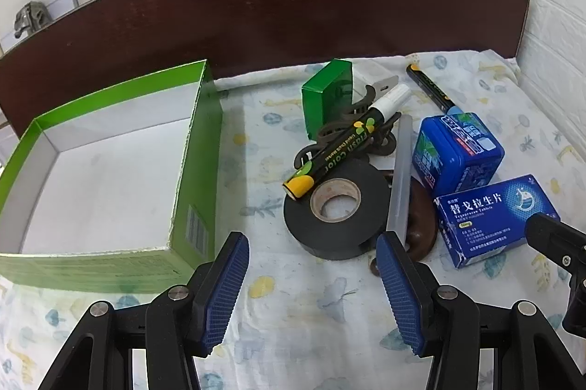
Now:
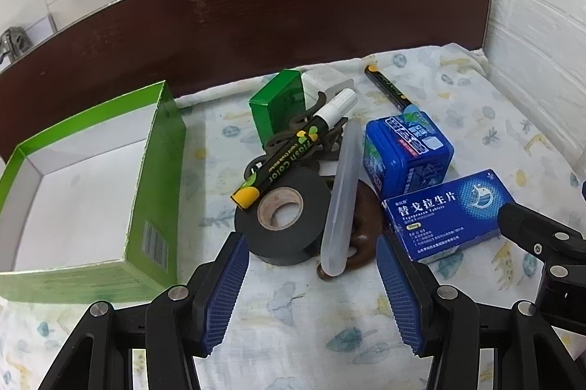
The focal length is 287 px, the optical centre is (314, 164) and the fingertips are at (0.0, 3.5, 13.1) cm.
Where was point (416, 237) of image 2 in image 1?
[468, 236]
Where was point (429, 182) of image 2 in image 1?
[478, 183]
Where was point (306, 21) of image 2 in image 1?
[354, 14]
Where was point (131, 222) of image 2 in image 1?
[176, 206]
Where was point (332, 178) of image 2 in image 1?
[389, 173]
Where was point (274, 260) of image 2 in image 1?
[326, 254]
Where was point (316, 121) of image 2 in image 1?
[373, 113]
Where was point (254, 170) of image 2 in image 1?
[305, 158]
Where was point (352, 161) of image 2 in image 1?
[407, 156]
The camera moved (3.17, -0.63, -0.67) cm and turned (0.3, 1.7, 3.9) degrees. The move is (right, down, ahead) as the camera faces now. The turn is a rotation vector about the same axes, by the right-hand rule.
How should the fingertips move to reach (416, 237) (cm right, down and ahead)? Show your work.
Same point in image 1: (468, 236)
Lens distortion: too large to triangulate
Estimated depth ≈ 16.8 cm
Right of the camera ≈ 6.4 cm
Down from the camera ≈ 4.6 cm
From the fingertips = (right, down, depth) - fingertips = (6.4, 4.6, 16.8) - (0.0, 3.5, 13.1) = (6.4, 1.1, 3.7) cm
Between the fingers? no
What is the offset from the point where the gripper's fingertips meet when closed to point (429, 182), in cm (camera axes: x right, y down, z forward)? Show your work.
Same point in image 1: (478, 183)
Lens distortion: too large to triangulate
Estimated depth ≈ 19.3 cm
Right of the camera ≈ 8.2 cm
Down from the camera ≈ 1.3 cm
From the fingertips = (right, down, depth) - fingertips = (8.2, 1.3, 19.3) - (0.0, 3.5, 13.1) = (8.2, -2.2, 6.2) cm
Between the fingers? no
